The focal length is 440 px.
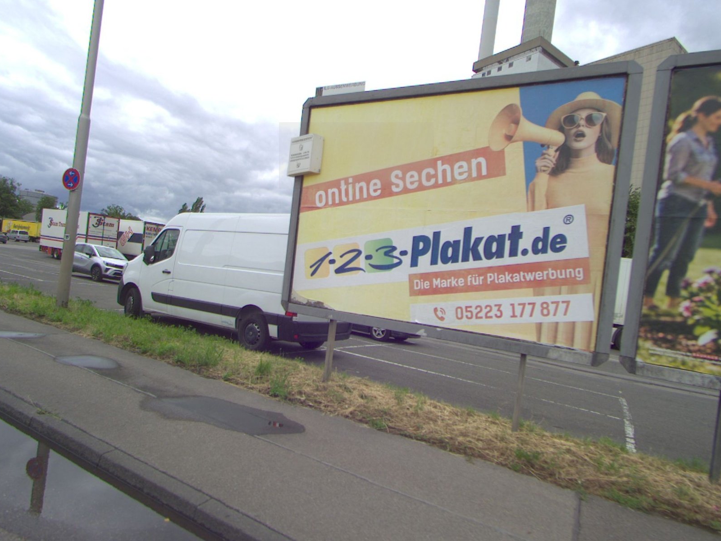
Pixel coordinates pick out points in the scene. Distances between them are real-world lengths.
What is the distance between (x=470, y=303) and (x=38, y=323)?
698 cm

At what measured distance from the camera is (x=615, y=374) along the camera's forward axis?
14.1 m

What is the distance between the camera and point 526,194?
470 cm

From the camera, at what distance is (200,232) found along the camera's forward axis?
28.8 ft

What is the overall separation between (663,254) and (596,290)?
1.97 ft

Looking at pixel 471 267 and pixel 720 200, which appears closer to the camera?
pixel 720 200

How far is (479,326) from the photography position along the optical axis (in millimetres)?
4785

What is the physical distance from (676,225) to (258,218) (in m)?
6.16

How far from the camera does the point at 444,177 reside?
16.7 ft

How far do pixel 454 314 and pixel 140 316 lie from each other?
246 inches

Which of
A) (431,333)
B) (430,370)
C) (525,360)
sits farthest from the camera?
(430,370)

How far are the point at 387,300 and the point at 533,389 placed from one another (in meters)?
4.67

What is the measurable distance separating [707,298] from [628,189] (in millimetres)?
1108

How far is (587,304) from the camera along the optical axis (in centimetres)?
436

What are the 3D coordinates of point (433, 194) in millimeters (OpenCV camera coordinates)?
(828, -831, 5154)

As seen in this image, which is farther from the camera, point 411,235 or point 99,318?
point 99,318

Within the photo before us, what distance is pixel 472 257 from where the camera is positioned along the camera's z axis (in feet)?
16.1

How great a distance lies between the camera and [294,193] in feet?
19.5

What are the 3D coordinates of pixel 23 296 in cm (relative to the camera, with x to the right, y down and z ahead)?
(-723, 54, 913)

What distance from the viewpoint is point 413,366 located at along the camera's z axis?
8871 mm

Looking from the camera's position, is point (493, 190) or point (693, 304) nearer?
point (693, 304)

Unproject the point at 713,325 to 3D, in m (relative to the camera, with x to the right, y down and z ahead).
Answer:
(2.95, 0.45, 3.90)

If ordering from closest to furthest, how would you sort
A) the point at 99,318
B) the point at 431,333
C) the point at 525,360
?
the point at 525,360 < the point at 431,333 < the point at 99,318
